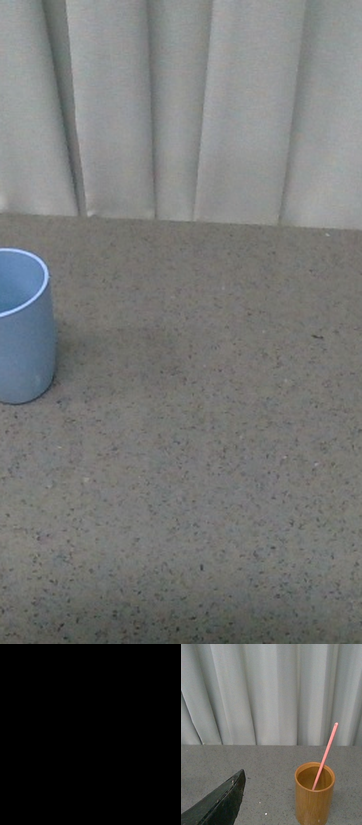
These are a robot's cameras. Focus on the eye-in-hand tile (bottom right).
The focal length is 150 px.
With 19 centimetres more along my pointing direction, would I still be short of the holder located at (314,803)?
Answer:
nope
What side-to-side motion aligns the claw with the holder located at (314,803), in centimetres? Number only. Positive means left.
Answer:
-3.4
